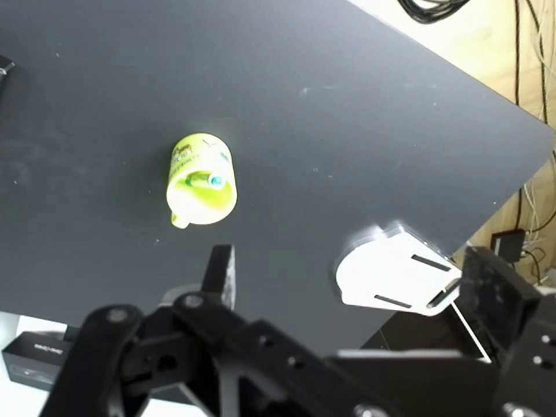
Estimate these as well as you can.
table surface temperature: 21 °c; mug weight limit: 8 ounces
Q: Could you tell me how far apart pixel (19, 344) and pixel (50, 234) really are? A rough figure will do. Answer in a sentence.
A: The real-world distance between pixel (19, 344) and pixel (50, 234) is approximately 21 inches.
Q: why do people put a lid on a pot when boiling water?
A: a lid traps heat and steam, so the water boils faster.
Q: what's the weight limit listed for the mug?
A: the mug's weight limit is listed as 8 ounces.
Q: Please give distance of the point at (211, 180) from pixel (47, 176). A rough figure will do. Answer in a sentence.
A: Between the point at (211, 180) and pixel (47, 176), the distance is 10 inches.
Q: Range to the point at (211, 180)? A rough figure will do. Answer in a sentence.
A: The depth of the point at (211, 180) is 20 inches.
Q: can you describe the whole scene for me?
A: a dark grey table fills most of the view, with a yellow-green mug sitting on it and a shiny white piece with dark slots near the black gripper parts. black and light cables run over a wooden surface on the right, and there's a black box in the bottom left corner.
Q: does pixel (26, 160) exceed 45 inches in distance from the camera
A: No.
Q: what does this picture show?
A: it's a view from a robot's gripper looking down at a dark tabletop with a yellow-green mug on it.
